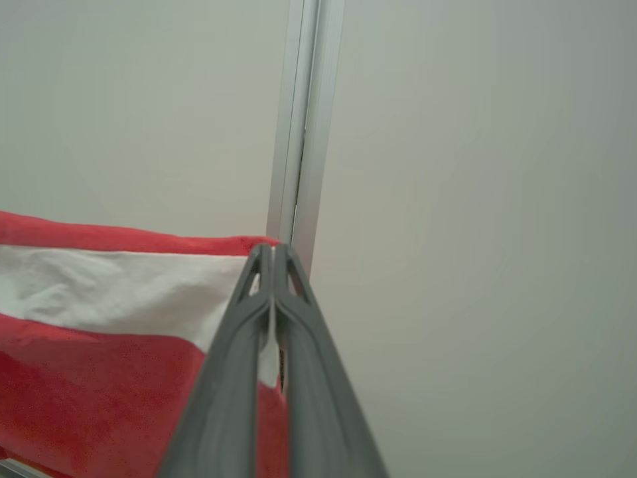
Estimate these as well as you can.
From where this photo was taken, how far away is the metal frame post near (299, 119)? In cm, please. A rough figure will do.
44 cm
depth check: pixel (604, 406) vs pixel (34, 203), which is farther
pixel (34, 203)
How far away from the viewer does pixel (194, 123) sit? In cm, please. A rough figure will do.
46 cm
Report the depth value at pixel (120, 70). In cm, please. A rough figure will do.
47 cm
